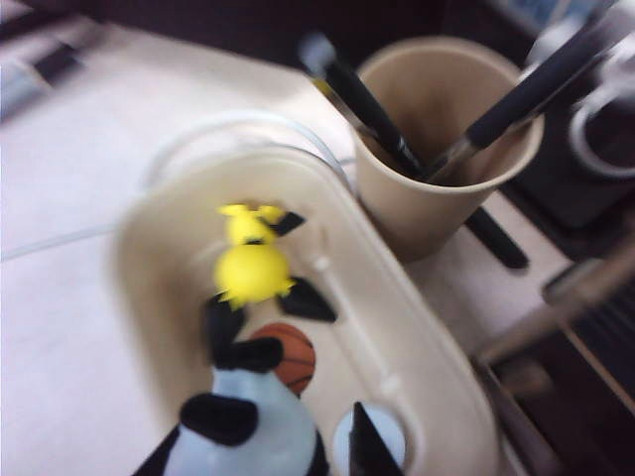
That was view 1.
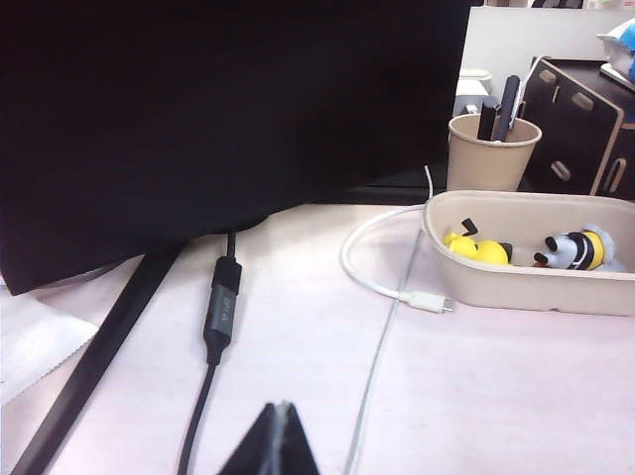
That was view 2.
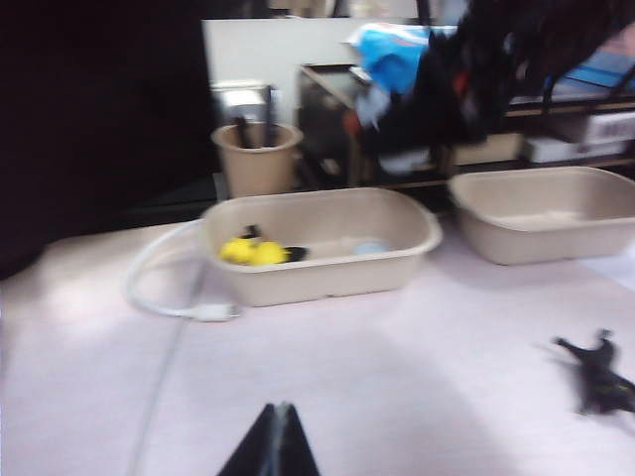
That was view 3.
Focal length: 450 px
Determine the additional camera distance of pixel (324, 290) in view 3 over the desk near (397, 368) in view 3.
4.9 centimetres

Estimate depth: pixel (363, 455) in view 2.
23.6 centimetres

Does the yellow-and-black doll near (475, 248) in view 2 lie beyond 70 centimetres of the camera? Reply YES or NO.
NO

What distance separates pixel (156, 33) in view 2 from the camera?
24.5 centimetres

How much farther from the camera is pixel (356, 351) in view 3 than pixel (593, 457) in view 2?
7.3 centimetres

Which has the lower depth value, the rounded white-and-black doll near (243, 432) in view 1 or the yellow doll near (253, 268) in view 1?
the rounded white-and-black doll

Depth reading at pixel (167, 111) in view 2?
27.0 centimetres

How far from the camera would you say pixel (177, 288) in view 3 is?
36.4 centimetres

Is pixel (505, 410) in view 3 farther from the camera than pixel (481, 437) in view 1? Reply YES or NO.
YES

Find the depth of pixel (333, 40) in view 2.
30.3 centimetres

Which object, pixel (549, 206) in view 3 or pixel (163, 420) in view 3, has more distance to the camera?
pixel (549, 206) in view 3

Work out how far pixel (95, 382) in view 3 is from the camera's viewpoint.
28.4 centimetres

